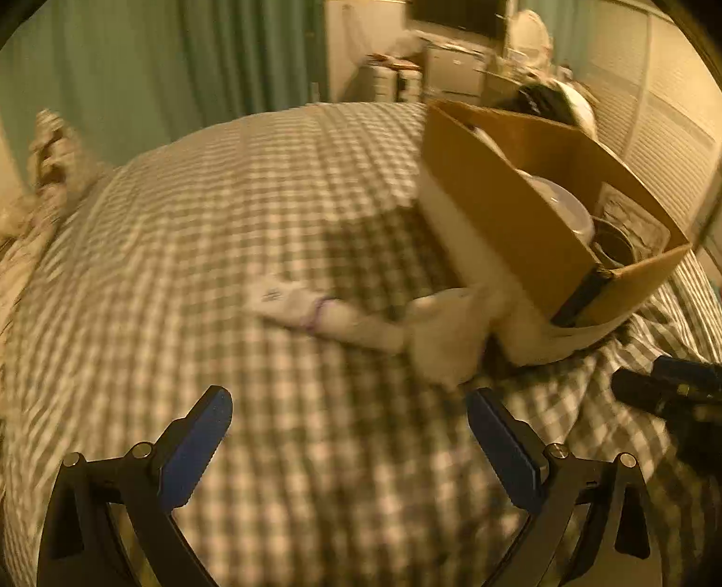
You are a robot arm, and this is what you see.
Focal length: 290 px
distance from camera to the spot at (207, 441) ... 75 mm.
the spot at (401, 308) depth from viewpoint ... 206 mm.
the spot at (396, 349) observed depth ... 186 mm.
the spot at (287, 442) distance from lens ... 148 mm.
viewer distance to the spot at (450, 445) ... 148 mm.
